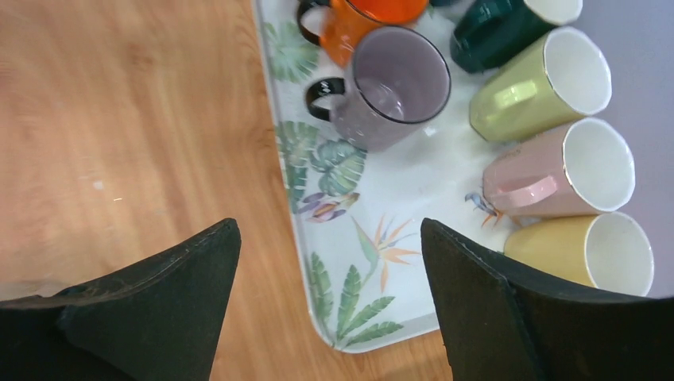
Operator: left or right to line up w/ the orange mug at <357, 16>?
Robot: right
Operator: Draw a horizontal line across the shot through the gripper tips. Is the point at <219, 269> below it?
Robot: yes
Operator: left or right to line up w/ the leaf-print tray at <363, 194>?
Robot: right
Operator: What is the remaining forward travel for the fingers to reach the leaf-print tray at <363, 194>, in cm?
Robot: 13.5 centimeters
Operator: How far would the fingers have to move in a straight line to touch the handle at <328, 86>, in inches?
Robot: 6.3 inches
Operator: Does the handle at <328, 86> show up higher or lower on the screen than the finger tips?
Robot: higher
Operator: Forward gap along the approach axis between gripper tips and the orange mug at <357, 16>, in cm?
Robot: 21.9 centimeters
